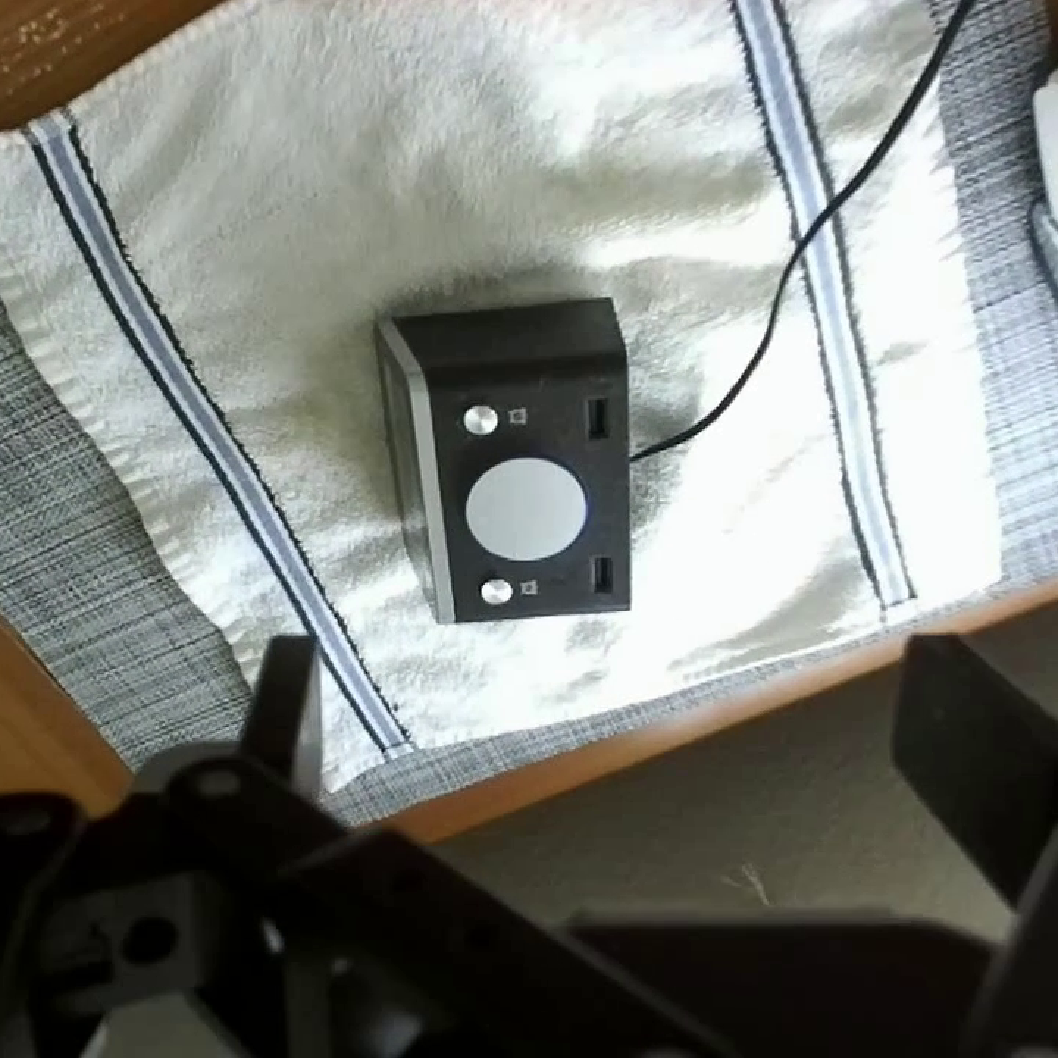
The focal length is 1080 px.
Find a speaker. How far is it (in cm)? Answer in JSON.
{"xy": [525, 470], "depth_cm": 35.2}
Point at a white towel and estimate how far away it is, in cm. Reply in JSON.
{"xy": [346, 193], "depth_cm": 36.7}
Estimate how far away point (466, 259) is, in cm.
37.6
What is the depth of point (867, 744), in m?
0.503
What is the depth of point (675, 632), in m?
0.467
